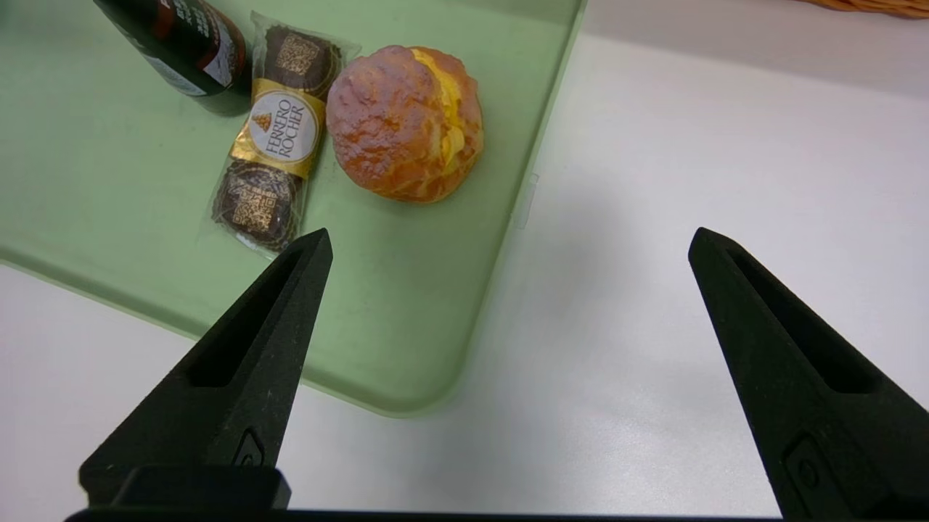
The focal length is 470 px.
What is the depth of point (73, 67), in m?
0.304
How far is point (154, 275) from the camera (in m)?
0.272
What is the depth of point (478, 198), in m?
0.251
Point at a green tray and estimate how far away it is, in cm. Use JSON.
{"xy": [114, 147], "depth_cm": 29.0}
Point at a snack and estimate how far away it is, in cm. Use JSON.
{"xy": [404, 124], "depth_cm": 20.3}
